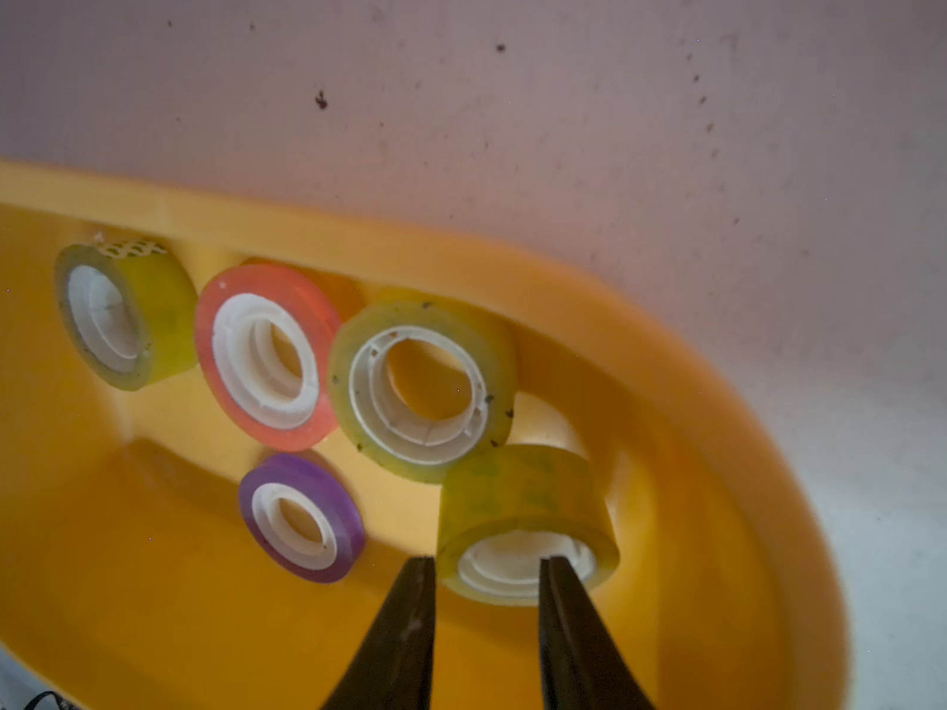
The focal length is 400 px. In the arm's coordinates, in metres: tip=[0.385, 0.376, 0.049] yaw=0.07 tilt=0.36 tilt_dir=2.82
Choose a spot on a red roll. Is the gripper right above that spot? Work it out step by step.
Red roll: pixel (255, 299)
Where the gripper would land: (512, 551)
Gap right in the picture ≈ -0.082 m
Gap up in the picture ≈ 0.055 m
Picture right, in the arm's axes = (cos(yaw), sin(yaw)) = (cos(0.07), sin(0.07)) = (0.998, 0.070)
Picture up, in the arm's axes = (-sin(yaw), cos(yaw)) = (-0.070, 0.998)
Move = gap right * picture right + gap up * picture up = -0.082 * (0.998, 0.070) + 0.055 * (-0.070, 0.998) = (-0.086, 0.049) m
New position = tip + move = (0.385, 0.376) + (-0.086, 0.049) = (0.299, 0.425) m
Distance to move = sqrt((-0.086)^2 + 0.049^2) = 0.099 m
Lined up (within 0.02 m)? 0.099 >= 0.02, so no
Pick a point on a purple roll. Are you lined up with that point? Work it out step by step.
Purple roll: pixel (290, 479)
Where the gripper would land: (512, 551)
Gap right in the picture ≈ -0.094 m
Gap up in the picture ≈ -0.012 m, ignoring height (the point only appears above the landing spot because of the viewpoint)
Picture right, in the arm's axes = (cos(yaw), sin(yaw)) = (cos(0.07), sin(0.07)) = (0.998, 0.070)
Picture up, in the arm's axes = (-sin(yaw), cos(yaw)) = (-0.070, 0.998)
Move = gap right * picture right + gap up * picture up = -0.094 * (0.998, 0.070) + (-0.012) * (-0.070, 0.998) = (-0.093, -0.019) m
New position = tip + move = (0.385, 0.376) + (-0.093, -0.019) = (0.292, 0.357) m
Distance to move = sqrt((-0.093)^2 + (-0.019)^2) = 0.095 m
Lined up (within 0.02 m)? 0.095 >= 0.02, so no
